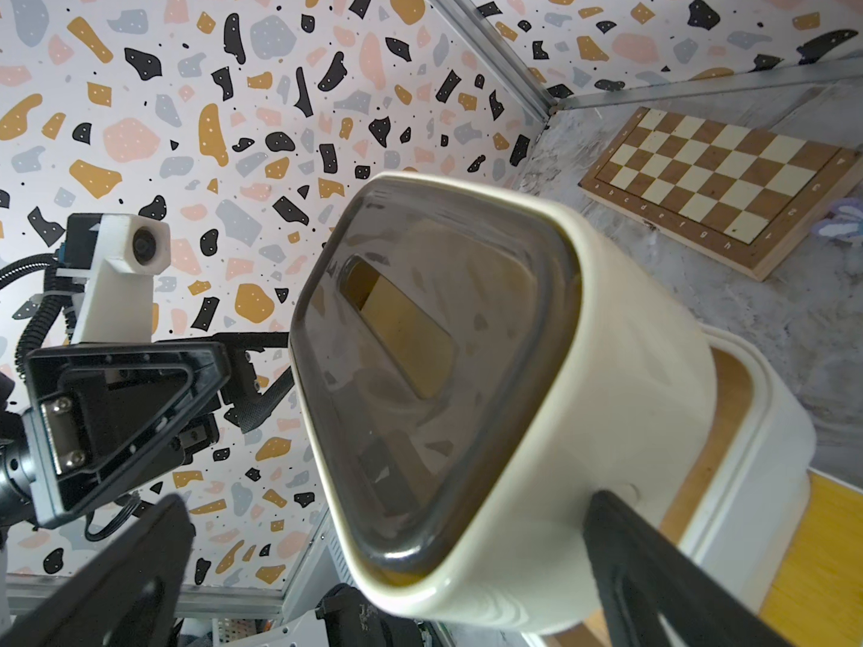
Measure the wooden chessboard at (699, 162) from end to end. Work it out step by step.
Actual span ≈ 23.4 cm
Edges: (625, 125), (815, 220)
Span in pixels = √((815 − 625)² + (220 − 125)²) = 212 px
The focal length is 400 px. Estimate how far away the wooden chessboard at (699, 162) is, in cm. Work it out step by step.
Distance from the camera = focal length × actual span ÷ span in pixels = 400 × 23.4 ÷ 212 = 44.2 cm
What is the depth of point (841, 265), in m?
0.35
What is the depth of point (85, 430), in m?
0.16
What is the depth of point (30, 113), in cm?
48.4
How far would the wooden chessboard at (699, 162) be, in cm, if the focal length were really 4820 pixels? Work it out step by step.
Distance from the camera = focal length × actual span ÷ span in pixels = 4820 × 23.4 ÷ 212 = 532.0 cm
